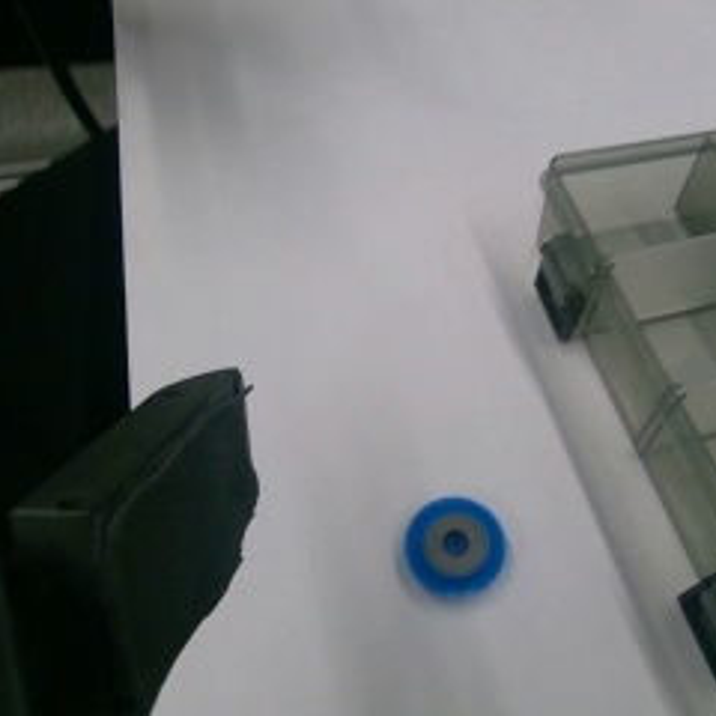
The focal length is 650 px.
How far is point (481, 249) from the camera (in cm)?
25.6
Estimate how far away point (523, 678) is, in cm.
17.3
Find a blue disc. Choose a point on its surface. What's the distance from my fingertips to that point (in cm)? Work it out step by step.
Where the fingertips would meet: at (509, 407), depth ≈ 11.2 cm
Blue disc: at (451, 544), depth ≈ 18.6 cm
Forward = object depth - fingertip depth = 18.6 - 11.2 = 7.4 cm
Right of the fingertips ≈ -1.0 cm
Down from the fingertips ≈ 4.5 cm
Total distance = sqrt(forward^2 + right^2 + down^2) = sqrt(7.4^2 + (-1.0)^2 + 4.5^2) = 8.7 cm
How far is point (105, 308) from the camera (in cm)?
32.1
